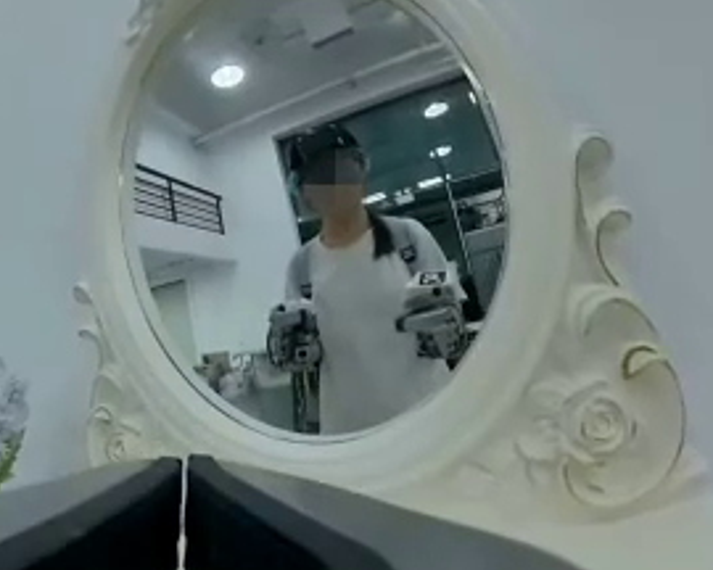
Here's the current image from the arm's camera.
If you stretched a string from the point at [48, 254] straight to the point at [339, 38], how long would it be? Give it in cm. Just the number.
53.3
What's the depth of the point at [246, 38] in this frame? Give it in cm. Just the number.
45.1
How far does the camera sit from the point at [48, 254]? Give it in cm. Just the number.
49.6
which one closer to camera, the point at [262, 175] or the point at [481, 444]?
point at [481, 444]
